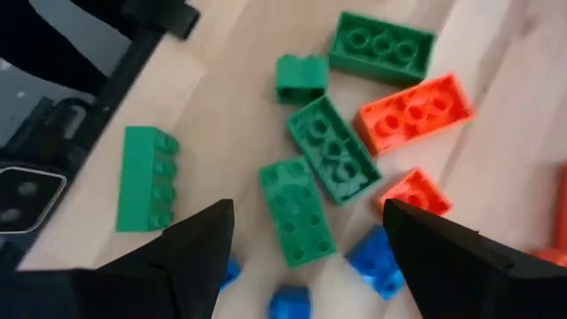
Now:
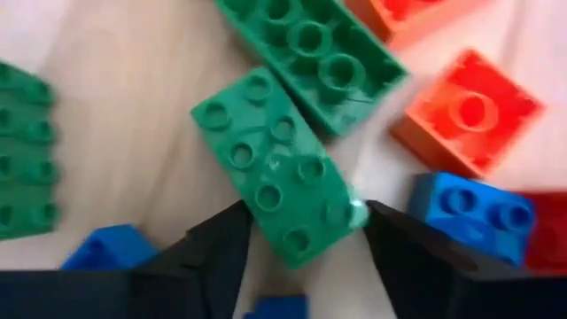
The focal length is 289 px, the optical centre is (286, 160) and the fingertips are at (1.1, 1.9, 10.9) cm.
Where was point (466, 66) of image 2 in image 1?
[415, 177]
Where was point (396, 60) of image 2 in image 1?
[377, 170]
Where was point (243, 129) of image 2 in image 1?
[284, 188]
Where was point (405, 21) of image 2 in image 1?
[387, 148]
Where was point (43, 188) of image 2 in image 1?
[168, 203]
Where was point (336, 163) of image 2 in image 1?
[327, 220]
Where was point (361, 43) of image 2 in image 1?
[360, 158]
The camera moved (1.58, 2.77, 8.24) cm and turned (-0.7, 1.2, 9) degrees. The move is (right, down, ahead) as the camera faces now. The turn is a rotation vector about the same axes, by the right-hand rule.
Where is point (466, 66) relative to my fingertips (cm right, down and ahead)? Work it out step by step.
Same point in image 1: (415, 177)
Lens distortion: small
Corrected for the turn = (415, 177) rotated by (0.7, -1.2, -9) degrees = (409, 154)
Shift in y = 154 - 66 = 88 px
Pixels from centre = 154 - 160 = -6 px
Depth = (focal length * move down - pixels from centre * move ahead) / shift = (289 * 2.77 - (-6) * 8.24) / 88 = (800.53 - (-49.44)) / 88 = 849.97 / 88 = 9.7 cm
Right of the camera = (x - centre x) * depth / focal length = (466 - 286) * 9.7 / 289 = 6.0 cm
Down from the camera = (y - centre y) * depth / focal length = (66 - 160) * 9.7 / 289 = -3.2 cm
From the fingertips = (right, down, depth) - fingertips = (6.0, -3.2, 9.7) - (1.1, 1.9, 10.9) = (4.9, -5.1, -1.2) cm
Between the fingers? no
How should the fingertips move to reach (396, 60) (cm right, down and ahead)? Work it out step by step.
Same point in image 1: (377, 170)
Lens distortion: small
Corrected for the turn = (377, 170) rotated by (0.7, -1.2, -9) degrees = (371, 153)
Shift in y = 153 - 60 = 93 px
Pixels from centre = 153 - 160 = -7 px
Depth = (focal length * move down - pixels from centre * move ahead) / shift = (289 * 2.77 - (-7) * 8.24) / 93 = (800.53 - (-57.68)) / 93 = 858.21 / 93 = 9.2 cm
Right of the camera = (x - centre x) * depth / focal length = (396 - 286) * 9.2 / 289 = 3.5 cm
Down from the camera = (y - centre y) * depth / focal length = (60 - 160) * 9.2 / 289 = -3.2 cm
From the fingertips = (right, down, depth) - fingertips = (3.5, -3.2, 9.2) - (1.1, 1.9, 10.9) = (2.4, -5.1, -1.7) cm
Between the fingers? no
